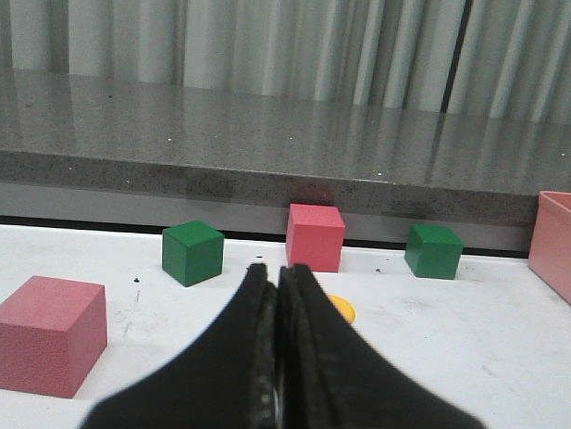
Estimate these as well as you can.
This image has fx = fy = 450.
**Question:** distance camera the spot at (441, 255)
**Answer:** 542 millimeters

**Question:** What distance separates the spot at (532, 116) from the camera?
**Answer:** 1213 millimeters

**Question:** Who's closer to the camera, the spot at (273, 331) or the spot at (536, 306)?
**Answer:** the spot at (273, 331)

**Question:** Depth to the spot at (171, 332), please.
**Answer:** 416 millimeters

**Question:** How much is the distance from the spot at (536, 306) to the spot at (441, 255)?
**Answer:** 114 millimeters

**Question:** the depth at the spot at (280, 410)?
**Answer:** 97 millimeters

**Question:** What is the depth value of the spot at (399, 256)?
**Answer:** 600 millimeters

